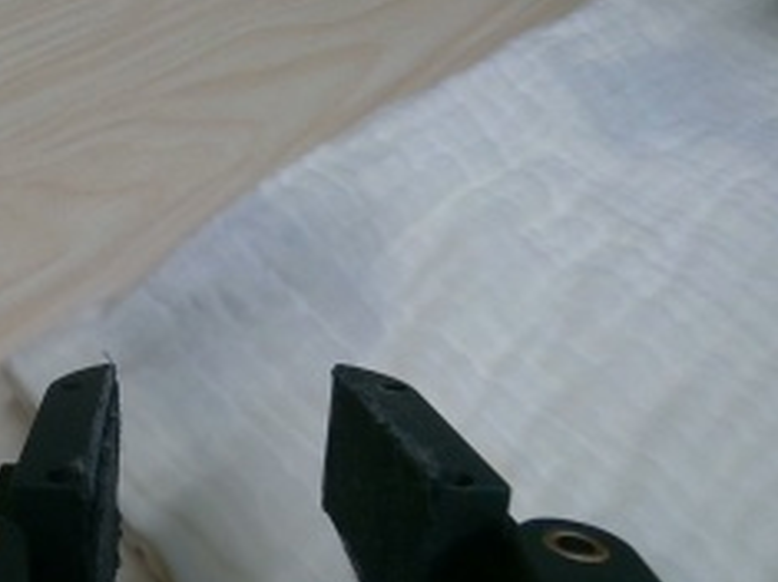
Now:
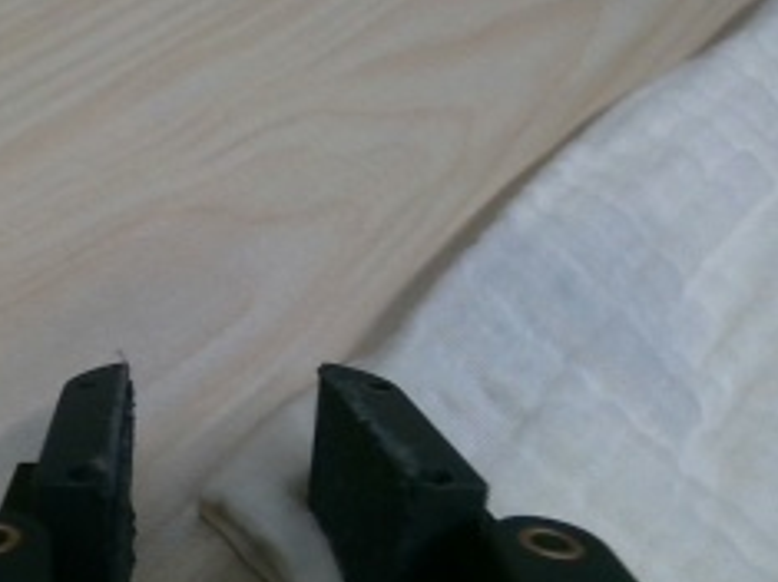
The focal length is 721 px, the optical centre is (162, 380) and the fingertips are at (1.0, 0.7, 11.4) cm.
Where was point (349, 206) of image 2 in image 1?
[154, 186]
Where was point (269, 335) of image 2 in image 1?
[75, 275]
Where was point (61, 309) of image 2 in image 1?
out of view
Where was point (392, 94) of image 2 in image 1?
[198, 106]
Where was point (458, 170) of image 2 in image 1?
[244, 164]
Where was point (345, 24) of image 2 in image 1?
[174, 55]
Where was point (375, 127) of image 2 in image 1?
[181, 129]
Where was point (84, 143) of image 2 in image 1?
out of view
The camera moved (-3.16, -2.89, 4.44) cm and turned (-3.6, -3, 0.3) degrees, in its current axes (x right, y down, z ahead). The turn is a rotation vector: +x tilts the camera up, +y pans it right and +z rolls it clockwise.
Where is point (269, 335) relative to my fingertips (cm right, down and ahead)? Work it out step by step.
In image 1: (75, 275)
Lens distortion: small
With the camera's turn undone = (75, 275) rotated by (3.6, 3, -0.3) degrees = (112, 229)
Disparity in x = 112 - 269 = -157 px
Pixels from centre = 112 - 162 = -50 px
Depth = (focal length * move right - pixels from centre * move ahead) / disparity = (721 * (-3.16) - (-50) * 4.44) / (-157) = (-2278.36 - (-222)) / (-157) = -2056.36 / (-157) = 13.1 cm
Right of the camera = (x - centre x) * depth / focal length = (269 - 162) * 13.1 / 721 = 1.9 cm
Down from the camera = (y - centre y) * depth / focal length = (335 - 380) * 13.1 / 721 = -0.8 cm
From the fingertips = (right, down, depth) - fingertips = (1.9, -0.8, 13.1) - (1.0, 0.7, 11.4) = (0.9, -1.5, 1.7) cm
Is that point where the fingertips would close? no
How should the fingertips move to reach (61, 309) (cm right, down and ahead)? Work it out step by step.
In image 1: out of view, so can't triangulate
Depth ≈ 13.0 cm
Right of the camera = (x - centre x) * depth / focal length = (61 - 162) * 13.0 / 721 = -1.8 cm
Down from the camera = (y - centre y) * depth / focal length = (309 - 380) * 13.0 / 721 = -1.3 cm
From the fingertips = (right, down, depth) - fingertips = (-1.8, -1.3, 13.0) - (1.0, 0.7, 11.4) = (-2.8, -2.0, 1.6) cm
Is that point where the fingertips would close? no
